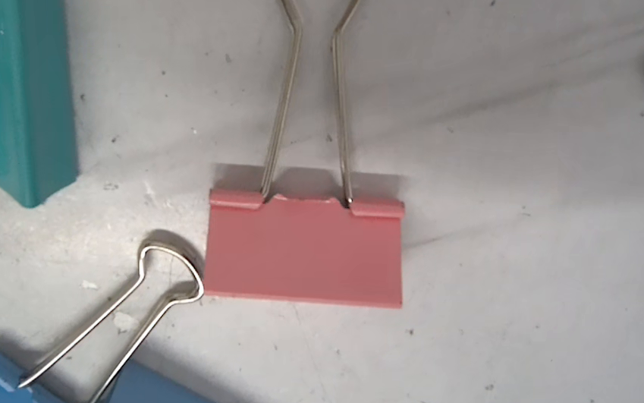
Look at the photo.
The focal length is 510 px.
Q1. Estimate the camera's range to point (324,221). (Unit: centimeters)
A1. 13.2 centimeters

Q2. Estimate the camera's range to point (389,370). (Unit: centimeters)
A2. 16.0 centimeters

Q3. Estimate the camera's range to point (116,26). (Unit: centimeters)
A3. 11.7 centimeters

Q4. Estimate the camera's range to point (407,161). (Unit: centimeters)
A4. 13.5 centimeters

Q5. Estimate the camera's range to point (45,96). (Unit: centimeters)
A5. 11.4 centimeters

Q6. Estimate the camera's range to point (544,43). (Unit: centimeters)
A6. 12.6 centimeters

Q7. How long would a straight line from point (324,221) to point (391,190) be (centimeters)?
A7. 2.0 centimeters

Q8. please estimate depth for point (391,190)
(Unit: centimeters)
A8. 13.8 centimeters

